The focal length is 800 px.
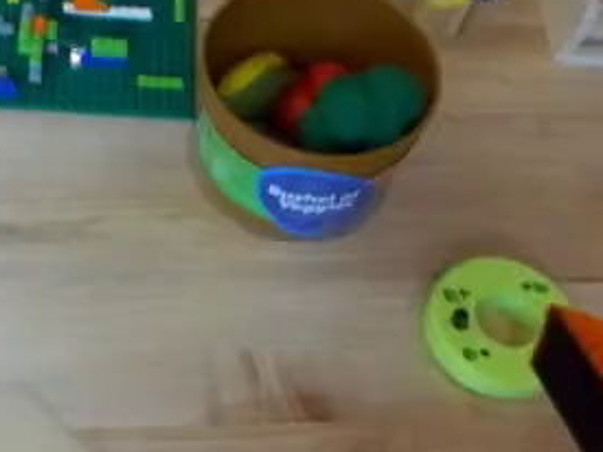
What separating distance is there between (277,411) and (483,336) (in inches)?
5.07

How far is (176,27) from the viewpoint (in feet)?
1.967

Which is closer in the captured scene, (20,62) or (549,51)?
(20,62)

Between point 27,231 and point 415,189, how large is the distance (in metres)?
0.259

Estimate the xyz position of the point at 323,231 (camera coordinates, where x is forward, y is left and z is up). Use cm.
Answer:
(50.9, -1.3, -0.4)

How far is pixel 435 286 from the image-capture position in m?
0.520

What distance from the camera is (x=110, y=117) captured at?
1.793 ft

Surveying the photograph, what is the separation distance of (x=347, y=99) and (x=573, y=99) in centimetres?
26.1

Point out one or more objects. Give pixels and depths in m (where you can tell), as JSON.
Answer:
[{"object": "ring", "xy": [490, 323]}, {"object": "bucket", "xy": [314, 102], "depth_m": 0.464}]

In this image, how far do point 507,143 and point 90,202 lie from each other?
0.976ft

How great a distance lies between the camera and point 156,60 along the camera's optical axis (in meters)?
0.577

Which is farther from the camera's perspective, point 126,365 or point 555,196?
point 555,196

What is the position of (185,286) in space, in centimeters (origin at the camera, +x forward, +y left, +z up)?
(48.3, 7.1, -3.7)

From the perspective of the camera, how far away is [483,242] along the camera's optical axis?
0.548m

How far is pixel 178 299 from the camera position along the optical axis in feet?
1.565

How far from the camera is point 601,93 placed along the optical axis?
2.136 feet

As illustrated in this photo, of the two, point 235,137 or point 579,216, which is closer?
point 235,137

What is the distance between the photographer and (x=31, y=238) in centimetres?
48.2
